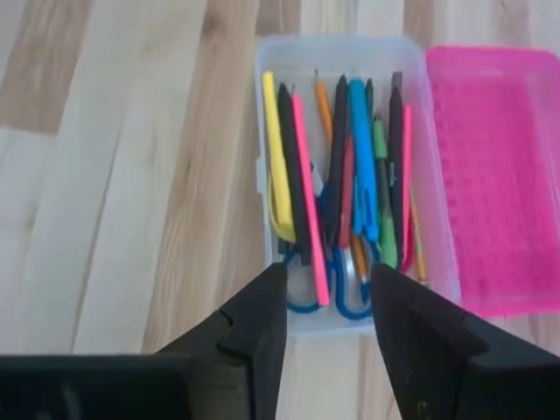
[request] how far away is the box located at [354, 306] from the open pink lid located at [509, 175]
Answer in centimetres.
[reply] 18.3 cm
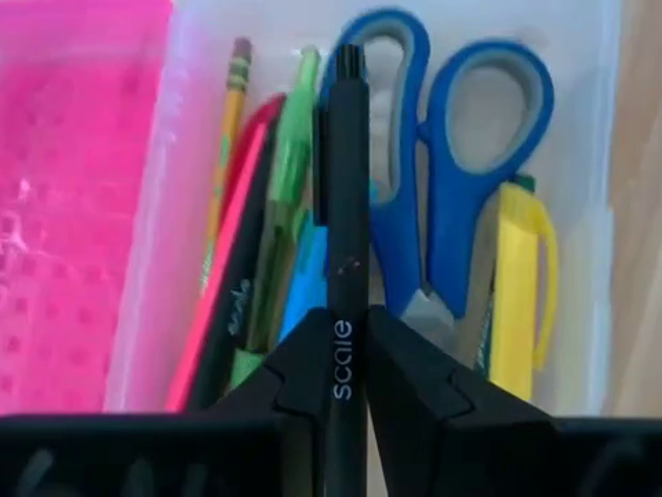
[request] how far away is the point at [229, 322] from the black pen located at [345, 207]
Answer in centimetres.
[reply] 6.3 cm
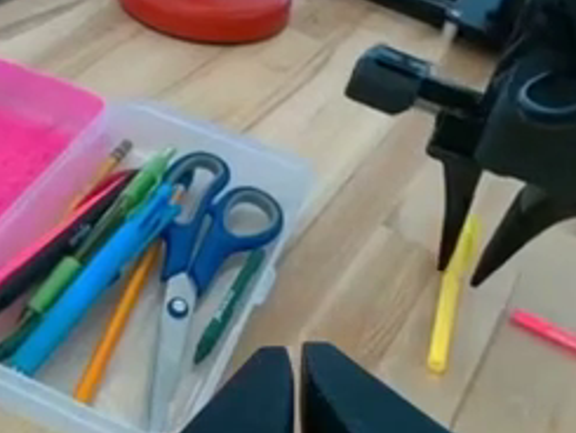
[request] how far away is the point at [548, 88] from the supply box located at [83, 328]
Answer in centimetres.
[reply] 23.6 cm
